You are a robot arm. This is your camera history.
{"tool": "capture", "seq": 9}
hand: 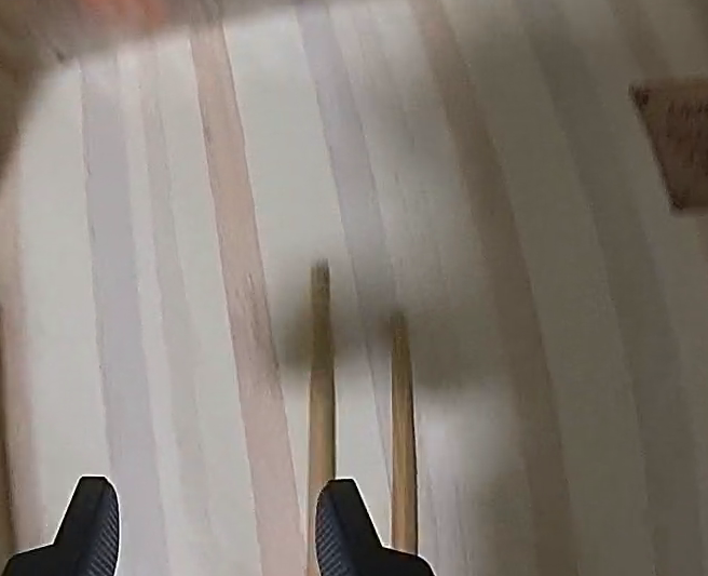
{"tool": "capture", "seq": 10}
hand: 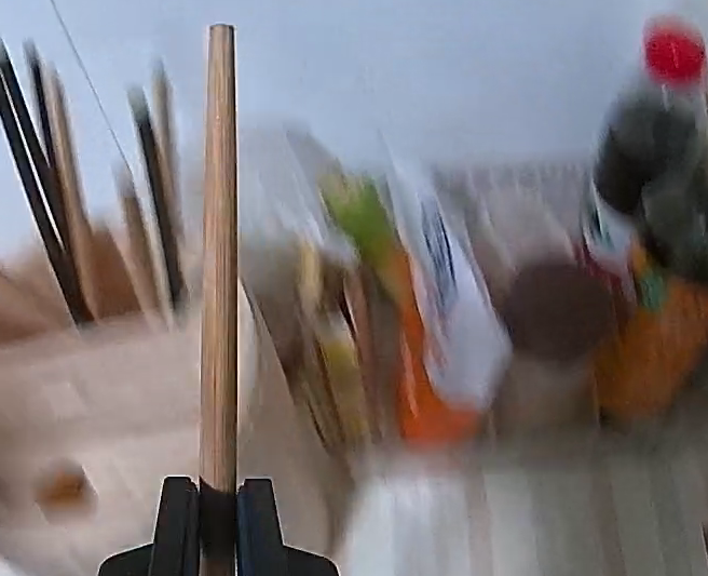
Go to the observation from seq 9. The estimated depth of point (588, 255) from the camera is twenty-two centimetres.
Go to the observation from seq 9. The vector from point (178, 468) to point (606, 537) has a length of fourteen centimetres.
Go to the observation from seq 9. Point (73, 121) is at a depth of twenty-four centimetres.
